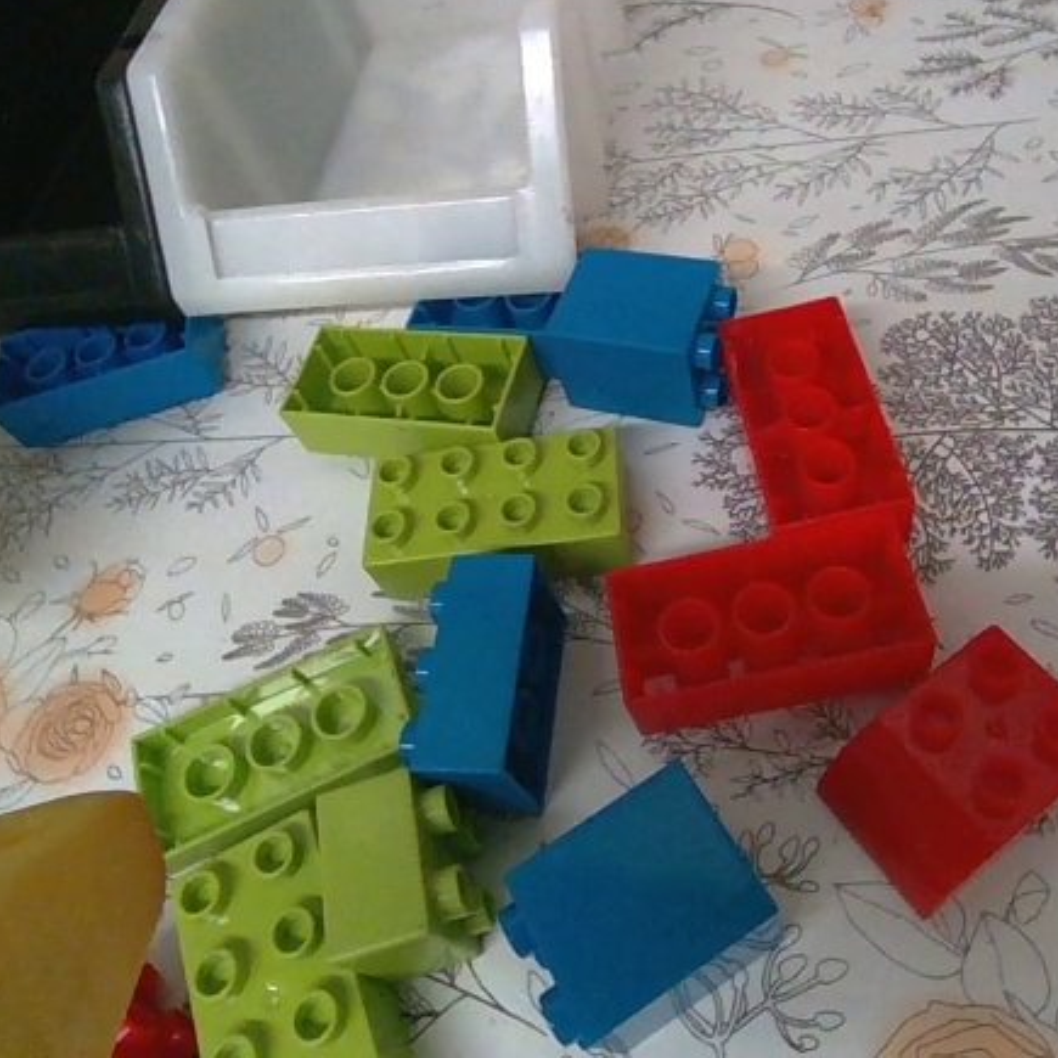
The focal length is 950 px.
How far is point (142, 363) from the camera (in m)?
0.280
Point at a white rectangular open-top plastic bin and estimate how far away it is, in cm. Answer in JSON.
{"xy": [366, 86], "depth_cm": 35.9}
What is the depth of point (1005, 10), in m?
0.331
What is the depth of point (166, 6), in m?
0.272
